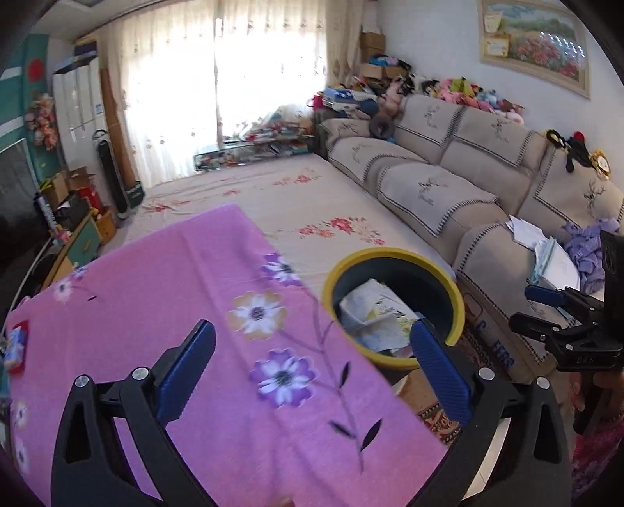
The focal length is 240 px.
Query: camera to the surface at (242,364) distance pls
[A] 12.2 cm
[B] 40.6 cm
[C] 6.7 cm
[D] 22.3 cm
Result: D
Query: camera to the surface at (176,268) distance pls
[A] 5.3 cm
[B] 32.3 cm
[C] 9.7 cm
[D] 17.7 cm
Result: B
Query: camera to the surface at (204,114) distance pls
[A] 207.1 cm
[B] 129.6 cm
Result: A
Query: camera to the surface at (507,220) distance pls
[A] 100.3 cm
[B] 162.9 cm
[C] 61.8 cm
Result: A
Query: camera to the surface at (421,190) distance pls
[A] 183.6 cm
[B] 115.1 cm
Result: B
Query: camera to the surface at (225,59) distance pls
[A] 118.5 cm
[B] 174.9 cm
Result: B
